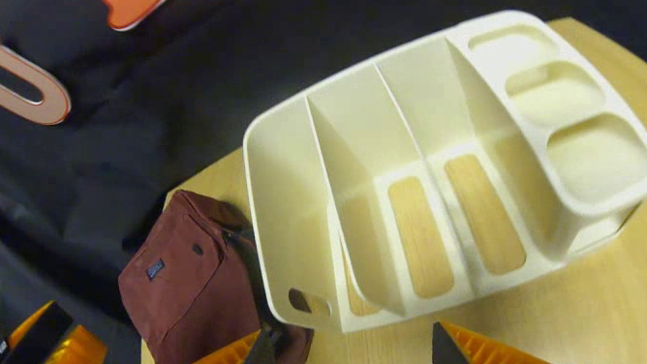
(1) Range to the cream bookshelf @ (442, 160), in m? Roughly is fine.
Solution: Approx. 0.38m
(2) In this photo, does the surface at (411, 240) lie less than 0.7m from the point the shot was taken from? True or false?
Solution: True
